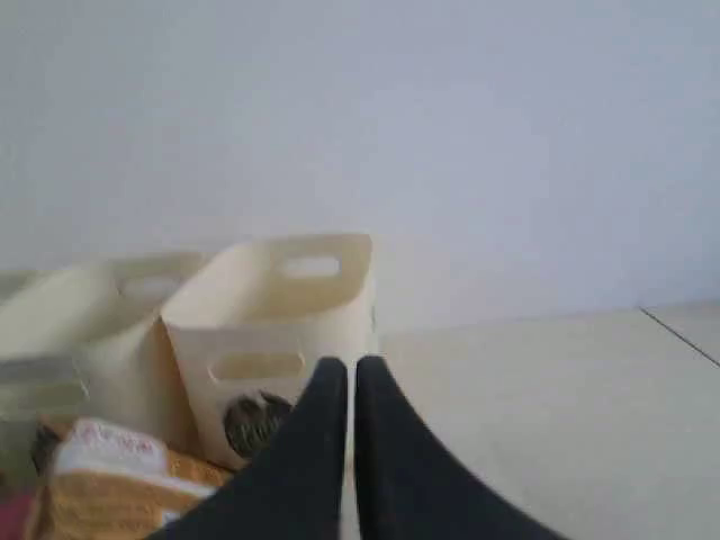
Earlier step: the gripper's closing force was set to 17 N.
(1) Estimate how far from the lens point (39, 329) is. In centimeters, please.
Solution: 59.4 cm.
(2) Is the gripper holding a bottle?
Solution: No, it isn't.
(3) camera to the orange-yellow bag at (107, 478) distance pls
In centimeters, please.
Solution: 36.3 cm.
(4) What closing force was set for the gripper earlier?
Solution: 17 N
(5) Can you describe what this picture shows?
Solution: A dark two-fingered gripper is in front of a pale surface, with cream-coloured bins with handle holes and some packaged items on the left and a plain light wall behind.
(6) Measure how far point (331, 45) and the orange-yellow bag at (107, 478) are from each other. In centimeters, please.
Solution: 45.8 cm.
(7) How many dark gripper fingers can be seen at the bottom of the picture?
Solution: There are two dark gripper fingers.
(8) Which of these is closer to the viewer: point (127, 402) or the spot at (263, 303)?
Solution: Point (127, 402).
